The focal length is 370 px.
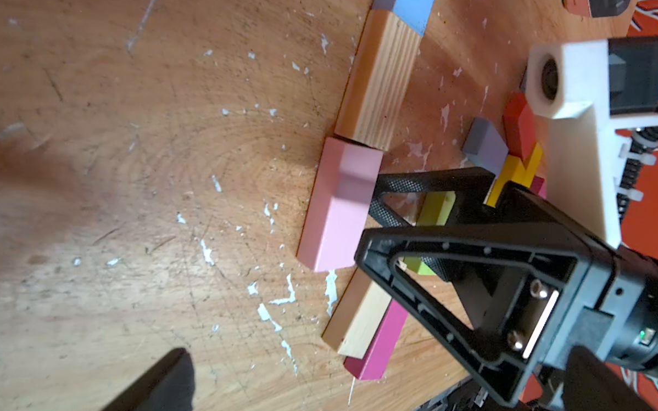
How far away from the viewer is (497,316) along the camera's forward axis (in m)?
0.16

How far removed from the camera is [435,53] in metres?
0.21

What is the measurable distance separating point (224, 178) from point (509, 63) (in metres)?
0.26

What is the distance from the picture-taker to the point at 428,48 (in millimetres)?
209

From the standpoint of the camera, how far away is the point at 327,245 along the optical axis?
18.3 cm

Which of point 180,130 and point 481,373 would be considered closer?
point 180,130

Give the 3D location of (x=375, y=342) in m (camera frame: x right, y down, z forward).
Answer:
(0.032, 0.079, 0.243)

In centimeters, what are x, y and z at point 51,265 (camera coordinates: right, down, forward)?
(-7.9, 1.5, 12.1)

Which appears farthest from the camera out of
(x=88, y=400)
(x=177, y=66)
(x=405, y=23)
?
(x=405, y=23)

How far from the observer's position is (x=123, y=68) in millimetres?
113

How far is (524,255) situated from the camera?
0.15 m

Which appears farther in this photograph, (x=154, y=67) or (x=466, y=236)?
(x=466, y=236)

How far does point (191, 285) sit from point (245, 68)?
0.08m

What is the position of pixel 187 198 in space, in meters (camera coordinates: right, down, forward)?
(-0.049, -0.003, 0.140)

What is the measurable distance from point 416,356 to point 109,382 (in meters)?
0.24

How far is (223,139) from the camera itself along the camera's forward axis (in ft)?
0.46

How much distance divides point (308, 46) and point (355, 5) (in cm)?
3.3

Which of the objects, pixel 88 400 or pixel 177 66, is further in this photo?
pixel 88 400

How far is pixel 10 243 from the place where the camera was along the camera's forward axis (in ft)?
0.37

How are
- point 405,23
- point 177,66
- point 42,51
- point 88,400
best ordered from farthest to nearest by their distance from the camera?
point 405,23 → point 88,400 → point 177,66 → point 42,51

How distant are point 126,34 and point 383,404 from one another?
29.4 cm

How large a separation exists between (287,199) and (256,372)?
0.274 feet

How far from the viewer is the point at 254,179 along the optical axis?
0.16 meters
